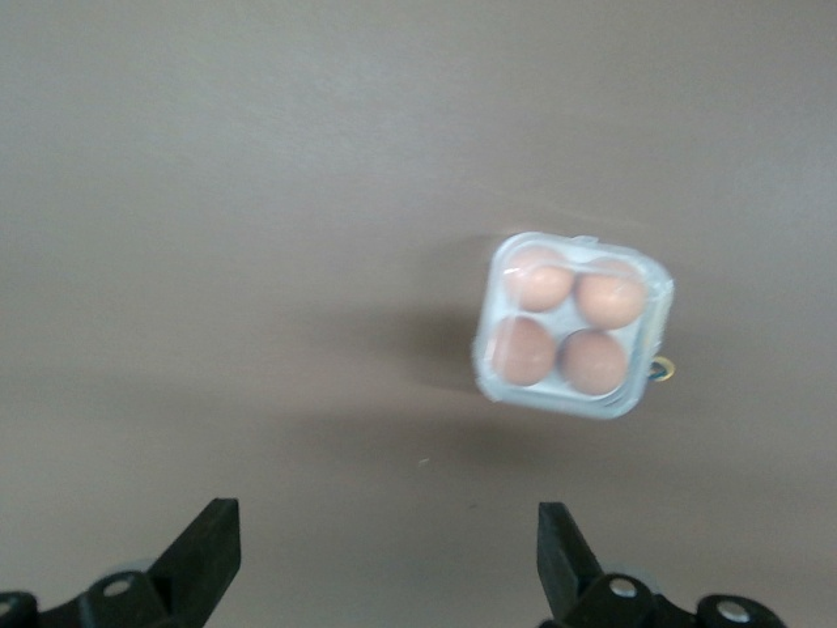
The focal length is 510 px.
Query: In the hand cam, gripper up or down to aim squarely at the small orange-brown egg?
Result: up
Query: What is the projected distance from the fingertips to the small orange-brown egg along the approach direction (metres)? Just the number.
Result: 0.142
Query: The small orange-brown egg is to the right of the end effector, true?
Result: Yes
